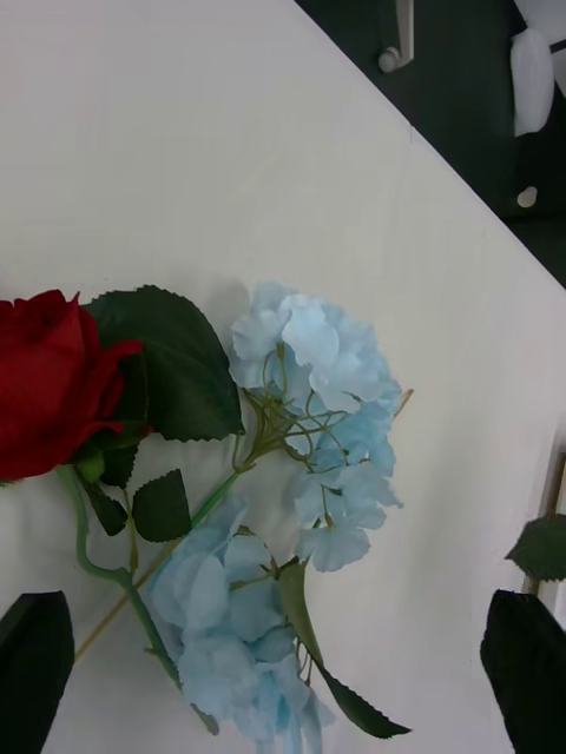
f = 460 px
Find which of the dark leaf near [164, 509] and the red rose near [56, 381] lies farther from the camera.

Farther: the dark leaf

